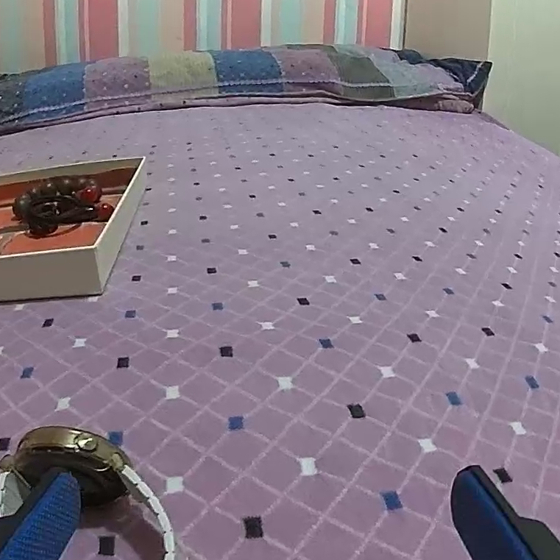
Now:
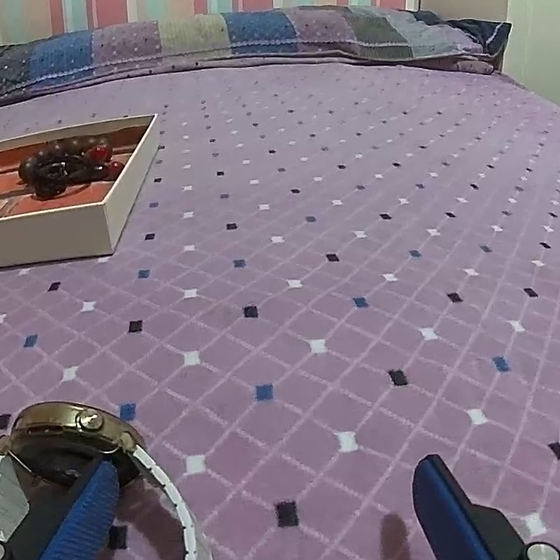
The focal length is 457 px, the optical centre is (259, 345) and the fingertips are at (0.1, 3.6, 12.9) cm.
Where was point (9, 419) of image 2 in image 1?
[10, 442]
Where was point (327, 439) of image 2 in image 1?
[291, 464]
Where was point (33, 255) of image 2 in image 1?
[27, 292]
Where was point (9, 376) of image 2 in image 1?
[8, 403]
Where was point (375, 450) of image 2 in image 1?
[333, 474]
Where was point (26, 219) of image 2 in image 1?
[20, 258]
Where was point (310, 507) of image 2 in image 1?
[274, 522]
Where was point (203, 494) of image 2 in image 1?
[181, 510]
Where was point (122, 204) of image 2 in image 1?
[111, 246]
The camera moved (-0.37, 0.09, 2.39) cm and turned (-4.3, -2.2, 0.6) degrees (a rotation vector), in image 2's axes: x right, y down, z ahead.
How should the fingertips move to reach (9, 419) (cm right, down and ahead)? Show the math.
In image 1: (10, 442)
Lens distortion: too large to triangulate
Depth ≈ 16.3 cm
Right of the camera ≈ -10.1 cm
Down from the camera ≈ 3.0 cm
Offset = (right, down, depth) - fingertips = (-10.1, 3.0, 16.3) - (0.1, 3.6, 12.9) = (-10.2, -0.6, 3.4) cm
If I closed now, would that point be between the fingertips? no
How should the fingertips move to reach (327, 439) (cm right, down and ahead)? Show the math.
In image 1: (291, 464)
Lens distortion: small
Without the rotation = (291, 464) rotated by (4.3, 2.2, -0.6) degrees = (309, 428)
Shift in x = 309 - 327 = -18 px
Pixels from centre = 309 - 259 = 50 px
Depth = (focal length * move right - pixels from centre * move ahead) / shift = (457 * (-0.37) - 50 * 2.39) / (-18) = (-169.09 - 119.5) / (-18) = -288.59 / (-18) = 16.0 cm
Right of the camera = (x - centre x) * depth / focal length = (327 - 259) * 16.0 / 457 = 2.4 cm
Down from the camera = (y - centre y) * depth / focal length = (439 - 345) * 16.0 / 457 = 3.3 cm
Offset = (right, down, depth) - fingertips = (2.4, 3.3, 16.0) - (0.1, 3.6, 12.9) = (2.3, -0.3, 3.1) cm
If I closed now, would that point be between the fingertips? no
